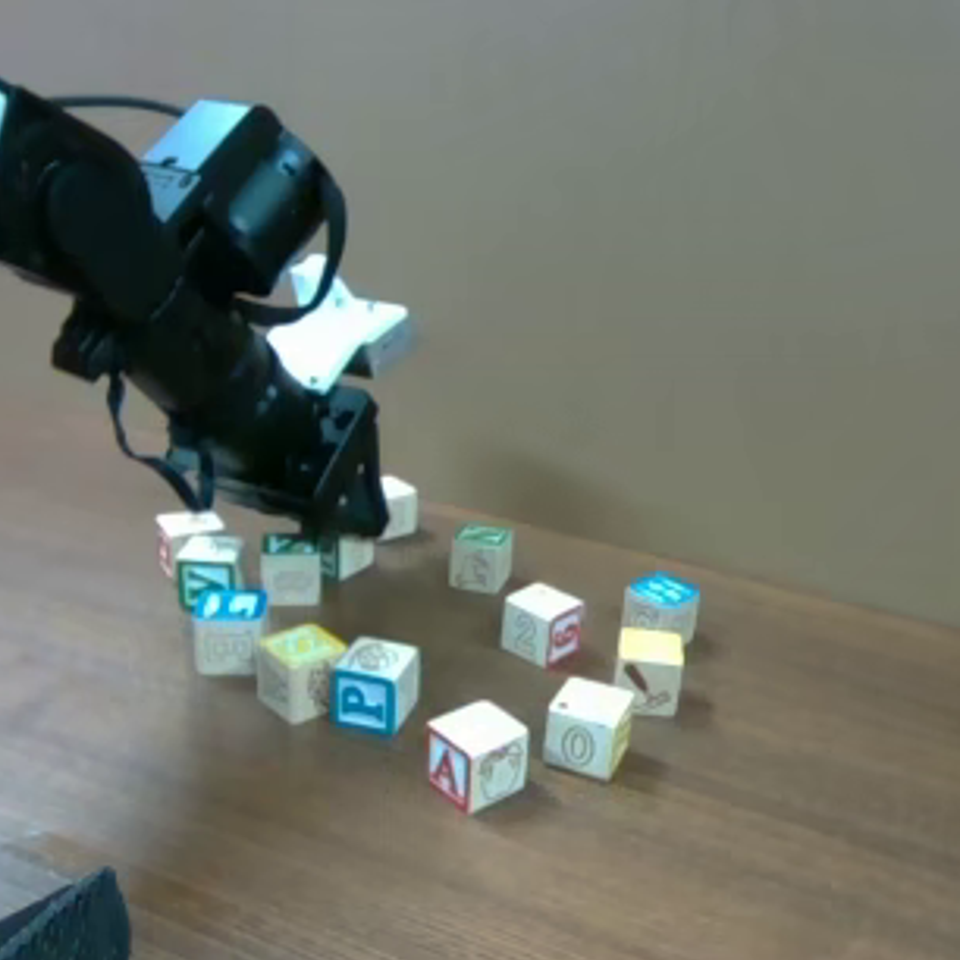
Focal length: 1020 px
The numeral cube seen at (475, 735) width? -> Around 3.7 cm.
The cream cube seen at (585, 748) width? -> Around 3.5 cm.
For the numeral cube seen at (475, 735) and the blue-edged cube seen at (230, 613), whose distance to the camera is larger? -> The blue-edged cube.
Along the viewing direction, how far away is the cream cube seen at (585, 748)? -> Around 42.8 cm.
